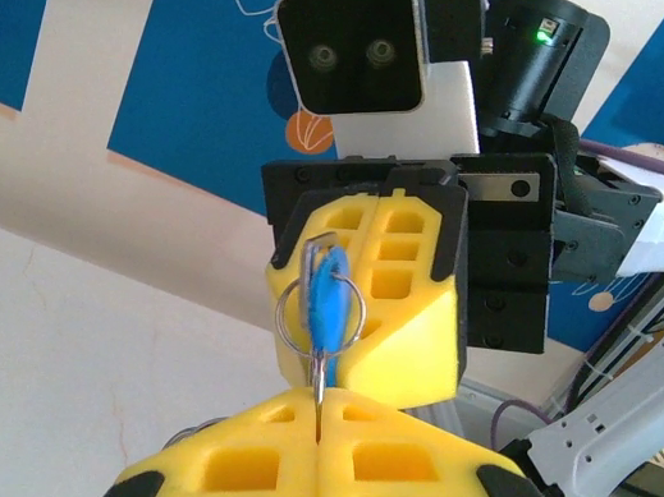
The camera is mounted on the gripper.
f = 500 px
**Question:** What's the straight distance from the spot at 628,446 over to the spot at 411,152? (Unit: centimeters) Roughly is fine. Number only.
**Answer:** 38

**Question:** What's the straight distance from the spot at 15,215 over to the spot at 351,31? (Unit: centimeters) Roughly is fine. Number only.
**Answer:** 69

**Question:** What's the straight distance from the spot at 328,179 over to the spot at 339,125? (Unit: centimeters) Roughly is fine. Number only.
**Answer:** 2

